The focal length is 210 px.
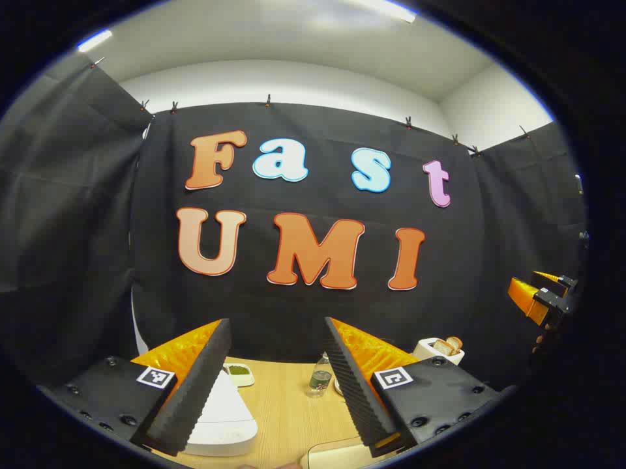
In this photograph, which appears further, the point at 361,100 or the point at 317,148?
the point at 361,100

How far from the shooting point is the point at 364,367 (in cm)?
7.8

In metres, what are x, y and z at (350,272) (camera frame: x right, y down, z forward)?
(0.138, 0.154, 0.730)

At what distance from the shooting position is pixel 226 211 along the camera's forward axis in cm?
77.1

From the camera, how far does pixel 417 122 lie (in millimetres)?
1059

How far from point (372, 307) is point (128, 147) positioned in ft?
4.611

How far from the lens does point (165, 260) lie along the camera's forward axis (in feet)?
2.583

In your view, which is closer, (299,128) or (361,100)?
(299,128)

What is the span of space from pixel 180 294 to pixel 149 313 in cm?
29.6

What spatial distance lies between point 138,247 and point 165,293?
0.295 meters

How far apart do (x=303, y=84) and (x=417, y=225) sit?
1.142m

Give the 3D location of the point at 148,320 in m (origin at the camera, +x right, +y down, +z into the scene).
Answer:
(-0.835, 0.524, 0.742)

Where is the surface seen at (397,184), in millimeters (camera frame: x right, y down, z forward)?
(359, -235, 798)

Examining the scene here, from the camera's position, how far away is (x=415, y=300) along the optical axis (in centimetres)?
72.3

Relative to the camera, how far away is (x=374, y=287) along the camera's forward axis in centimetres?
73.2

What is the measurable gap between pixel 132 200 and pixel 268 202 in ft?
2.415

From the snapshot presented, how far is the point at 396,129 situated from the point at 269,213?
77.5 cm

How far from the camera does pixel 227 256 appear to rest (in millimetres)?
753

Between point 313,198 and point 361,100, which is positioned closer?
point 313,198

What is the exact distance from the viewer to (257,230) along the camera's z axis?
762 millimetres

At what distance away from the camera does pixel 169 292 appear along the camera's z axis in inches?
30.16
